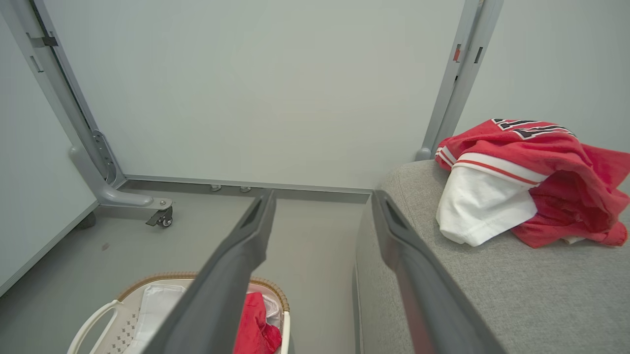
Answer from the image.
How far apart are the shirt at <253, 324> and the jersey at <531, 166> in real space, point to point (inches)? Round it.

16

What distance separates the point at <294, 306> from the point at <392, 108> (inches)? Round it.

21

For this image, determine the depth of the jersey at <531, 166>. Measure in inches. Round it.

9

Depth reading at the shirt at <253, 324> (inches)? Round it.

14

How far back from the lens is the point at <78, 177> (inches)? Round it.

24

distance the point at <98, 251> and the point at <359, 258>
Measure in inches. Round it.

28

distance camera the point at <509, 207>
Measure in inches. Round it.

10

